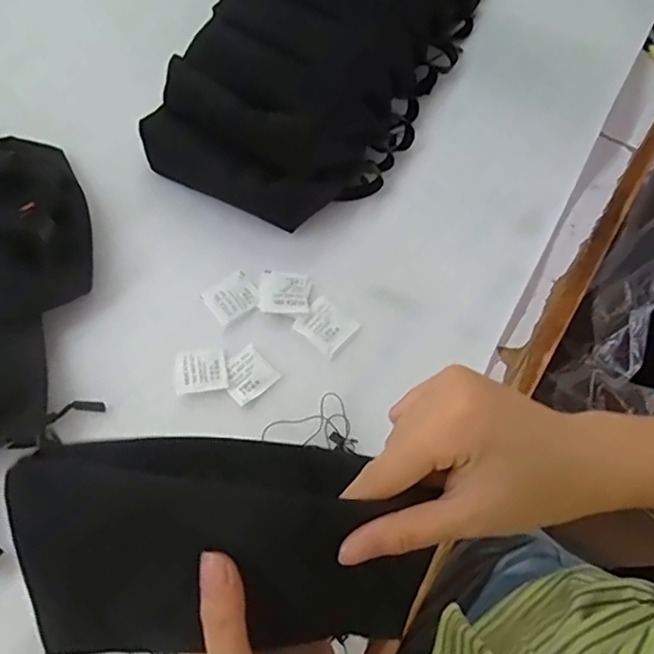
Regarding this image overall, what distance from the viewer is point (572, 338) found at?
707 millimetres

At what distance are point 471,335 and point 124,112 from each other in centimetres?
40.7

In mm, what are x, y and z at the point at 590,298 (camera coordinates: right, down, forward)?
(303, -33, 705)

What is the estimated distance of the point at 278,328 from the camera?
50.1cm

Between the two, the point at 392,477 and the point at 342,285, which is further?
the point at 342,285

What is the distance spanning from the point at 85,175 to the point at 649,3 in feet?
2.044

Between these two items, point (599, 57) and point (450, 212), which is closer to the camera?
point (450, 212)

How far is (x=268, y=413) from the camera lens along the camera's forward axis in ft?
1.549

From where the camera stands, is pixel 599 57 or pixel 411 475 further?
pixel 599 57

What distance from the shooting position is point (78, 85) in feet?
2.111

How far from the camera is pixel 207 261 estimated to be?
20.73 inches

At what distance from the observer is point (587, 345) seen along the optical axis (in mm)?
704

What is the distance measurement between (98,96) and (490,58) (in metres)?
0.408

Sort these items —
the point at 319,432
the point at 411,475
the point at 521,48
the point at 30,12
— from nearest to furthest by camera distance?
the point at 411,475 → the point at 319,432 → the point at 521,48 → the point at 30,12

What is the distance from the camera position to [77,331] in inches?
19.69

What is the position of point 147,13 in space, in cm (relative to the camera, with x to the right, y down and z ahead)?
(-19.4, -34.0, 66.6)

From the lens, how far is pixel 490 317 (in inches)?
20.34

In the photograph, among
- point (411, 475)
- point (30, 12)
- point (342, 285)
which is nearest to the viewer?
point (411, 475)

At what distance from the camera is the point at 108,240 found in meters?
0.532

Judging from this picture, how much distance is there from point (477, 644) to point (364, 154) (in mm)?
400

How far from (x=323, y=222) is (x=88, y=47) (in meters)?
0.358

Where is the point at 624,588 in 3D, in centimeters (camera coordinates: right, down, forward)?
(20.6, 18.2, 42.7)

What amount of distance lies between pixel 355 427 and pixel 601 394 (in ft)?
1.131
